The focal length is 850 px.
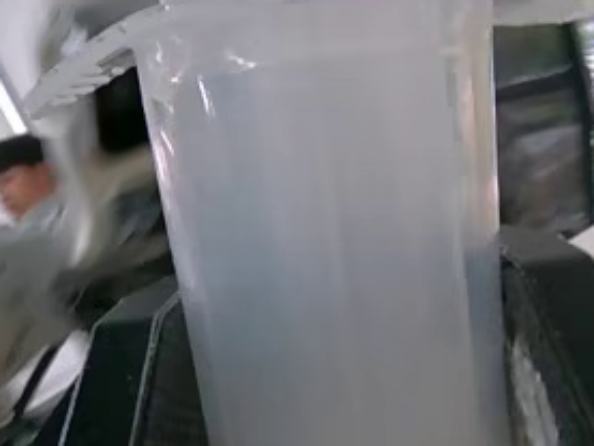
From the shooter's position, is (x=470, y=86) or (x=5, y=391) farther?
(x=5, y=391)

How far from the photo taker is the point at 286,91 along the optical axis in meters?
0.075

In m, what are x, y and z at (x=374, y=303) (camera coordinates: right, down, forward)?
(0.007, 0.007, 0.079)

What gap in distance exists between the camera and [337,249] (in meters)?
0.078

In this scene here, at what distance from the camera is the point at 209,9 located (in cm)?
7.4

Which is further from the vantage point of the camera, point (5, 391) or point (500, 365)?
point (5, 391)

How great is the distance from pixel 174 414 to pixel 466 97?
4.0 centimetres

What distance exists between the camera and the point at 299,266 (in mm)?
78

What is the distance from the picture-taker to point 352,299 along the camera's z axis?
0.258 ft

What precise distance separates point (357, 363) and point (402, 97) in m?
0.025

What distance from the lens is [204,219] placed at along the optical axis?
8.0cm

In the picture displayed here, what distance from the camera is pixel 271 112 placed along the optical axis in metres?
0.076

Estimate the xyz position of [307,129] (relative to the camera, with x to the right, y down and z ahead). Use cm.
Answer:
(0.1, -0.8, 7.6)

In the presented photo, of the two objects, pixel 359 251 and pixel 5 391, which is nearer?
pixel 359 251

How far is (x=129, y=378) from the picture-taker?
0.242 feet

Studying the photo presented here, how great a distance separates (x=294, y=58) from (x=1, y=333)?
0.245 meters

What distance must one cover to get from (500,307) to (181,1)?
0.142 ft

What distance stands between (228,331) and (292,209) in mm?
14

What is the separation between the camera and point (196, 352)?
0.085 m

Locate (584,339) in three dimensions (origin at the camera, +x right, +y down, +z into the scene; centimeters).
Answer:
(2.3, 1.0, 6.9)
